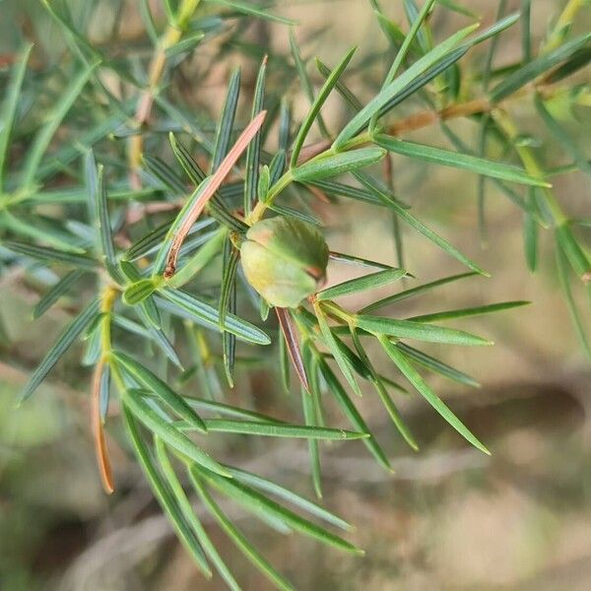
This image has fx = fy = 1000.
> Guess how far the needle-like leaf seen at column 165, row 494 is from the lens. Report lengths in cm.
approximately 10.2 centimeters
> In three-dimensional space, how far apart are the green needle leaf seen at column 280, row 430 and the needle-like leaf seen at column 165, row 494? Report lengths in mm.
approximately 15 millimeters
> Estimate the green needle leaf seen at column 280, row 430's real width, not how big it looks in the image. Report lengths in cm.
approximately 0.1 centimeters
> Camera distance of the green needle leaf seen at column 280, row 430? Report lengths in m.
approximately 0.097 meters
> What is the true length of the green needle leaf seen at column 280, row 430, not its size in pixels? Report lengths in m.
approximately 0.016 meters
